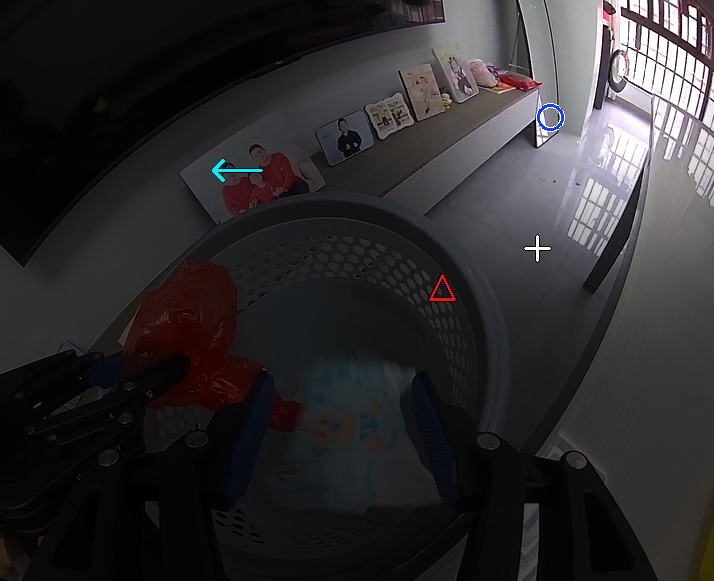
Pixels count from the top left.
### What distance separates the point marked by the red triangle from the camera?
~7.9 in.

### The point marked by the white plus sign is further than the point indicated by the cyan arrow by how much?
~16.0 in.

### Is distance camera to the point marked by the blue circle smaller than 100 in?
Yes.

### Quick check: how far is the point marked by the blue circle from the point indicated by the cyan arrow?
~75.7 in.

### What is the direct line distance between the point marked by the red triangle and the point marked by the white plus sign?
~41.7 in.

